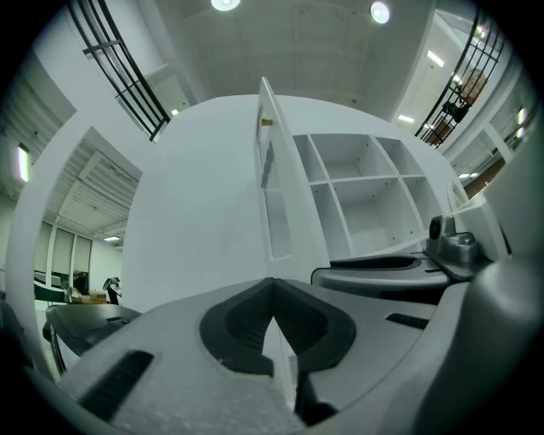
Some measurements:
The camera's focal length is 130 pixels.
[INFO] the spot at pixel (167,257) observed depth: 26.9 in
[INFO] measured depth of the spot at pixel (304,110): 44.2 in
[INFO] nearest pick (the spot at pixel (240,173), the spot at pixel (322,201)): The spot at pixel (322,201)
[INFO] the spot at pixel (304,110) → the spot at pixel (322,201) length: 47.5 in
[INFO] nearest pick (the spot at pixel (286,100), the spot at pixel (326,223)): The spot at pixel (326,223)
